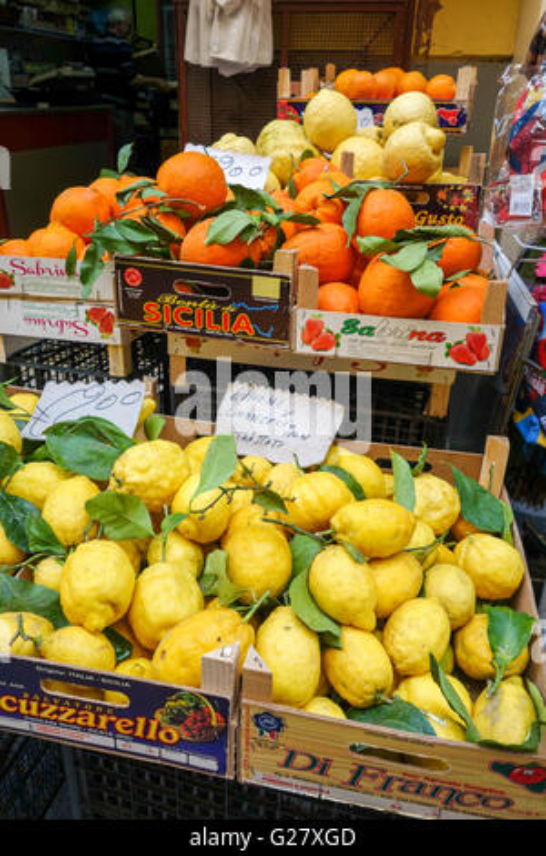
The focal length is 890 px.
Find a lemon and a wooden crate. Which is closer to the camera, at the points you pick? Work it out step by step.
Lemon: pixel (199, 643), depth ≈ 78.5 cm
Wooden crate: pixel (372, 108), depth ≈ 188.8 cm
Comparison: 78.5 < 188.8
Closer: lemon
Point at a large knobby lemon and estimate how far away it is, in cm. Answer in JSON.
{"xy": [290, 656], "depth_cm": 80.0}
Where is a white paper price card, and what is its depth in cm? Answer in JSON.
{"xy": [279, 423], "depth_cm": 101.9}
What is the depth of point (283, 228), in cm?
110.3
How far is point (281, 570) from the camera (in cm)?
85.7
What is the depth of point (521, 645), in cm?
83.1
